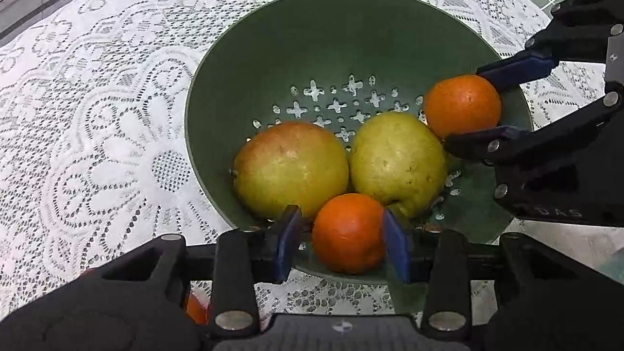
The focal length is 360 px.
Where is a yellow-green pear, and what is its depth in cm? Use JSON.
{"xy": [396, 159], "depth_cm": 20.2}
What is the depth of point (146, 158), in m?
0.25
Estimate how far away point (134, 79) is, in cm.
29.2
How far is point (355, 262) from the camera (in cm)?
15.9
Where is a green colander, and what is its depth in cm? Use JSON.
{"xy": [262, 77], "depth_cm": 25.3}
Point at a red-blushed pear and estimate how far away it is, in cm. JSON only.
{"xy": [292, 167], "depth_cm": 19.6}
